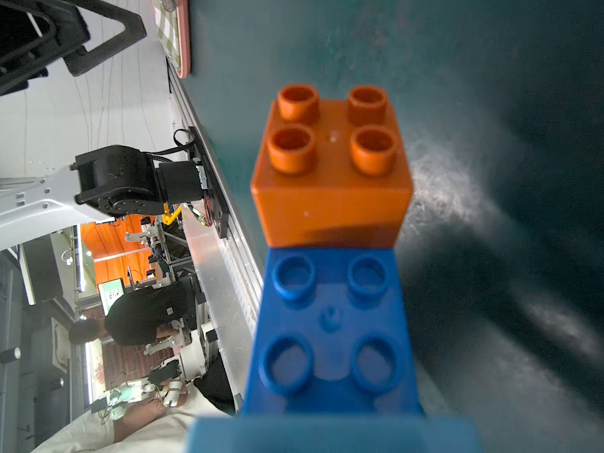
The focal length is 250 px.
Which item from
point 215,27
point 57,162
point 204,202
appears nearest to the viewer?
point 215,27

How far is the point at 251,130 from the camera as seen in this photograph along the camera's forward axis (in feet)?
0.827

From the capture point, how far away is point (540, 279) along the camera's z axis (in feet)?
0.257

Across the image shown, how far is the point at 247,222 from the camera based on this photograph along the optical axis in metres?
0.309

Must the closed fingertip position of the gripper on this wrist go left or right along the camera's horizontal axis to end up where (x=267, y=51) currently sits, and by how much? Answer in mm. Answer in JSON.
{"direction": "left", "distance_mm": 34}

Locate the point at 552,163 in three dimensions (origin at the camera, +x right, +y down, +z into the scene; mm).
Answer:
(76, -18, 71)

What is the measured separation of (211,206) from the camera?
0.426m

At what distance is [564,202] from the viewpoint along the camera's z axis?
70 mm

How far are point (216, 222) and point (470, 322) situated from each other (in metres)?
0.378

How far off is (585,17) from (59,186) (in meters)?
0.458

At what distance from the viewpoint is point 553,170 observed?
2.81 inches

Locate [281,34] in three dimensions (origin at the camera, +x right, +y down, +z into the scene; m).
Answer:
(-0.014, -0.127, 0.181)

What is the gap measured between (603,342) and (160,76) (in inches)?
31.28

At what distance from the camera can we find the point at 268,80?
0.680ft

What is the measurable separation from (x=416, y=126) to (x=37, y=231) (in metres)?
0.462

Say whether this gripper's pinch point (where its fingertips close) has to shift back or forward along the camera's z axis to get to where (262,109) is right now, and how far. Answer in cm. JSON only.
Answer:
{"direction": "forward", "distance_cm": 13.0}

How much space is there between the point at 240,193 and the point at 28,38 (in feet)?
0.607

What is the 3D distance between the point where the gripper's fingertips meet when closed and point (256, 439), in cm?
5.9

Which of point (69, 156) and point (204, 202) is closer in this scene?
point (204, 202)

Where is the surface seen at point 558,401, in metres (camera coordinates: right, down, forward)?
(0.086, 0.055, 0.080)

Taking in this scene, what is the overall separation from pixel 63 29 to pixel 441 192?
21.8cm

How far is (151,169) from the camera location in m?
0.393

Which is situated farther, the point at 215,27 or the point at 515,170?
the point at 215,27

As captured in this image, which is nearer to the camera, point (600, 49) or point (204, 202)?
point (600, 49)

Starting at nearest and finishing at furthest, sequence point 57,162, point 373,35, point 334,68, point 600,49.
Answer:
point 600,49 < point 373,35 < point 334,68 < point 57,162

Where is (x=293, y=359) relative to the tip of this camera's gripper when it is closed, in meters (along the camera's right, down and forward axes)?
(-0.009, -0.021, -0.037)

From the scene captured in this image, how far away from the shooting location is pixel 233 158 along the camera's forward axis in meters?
0.311
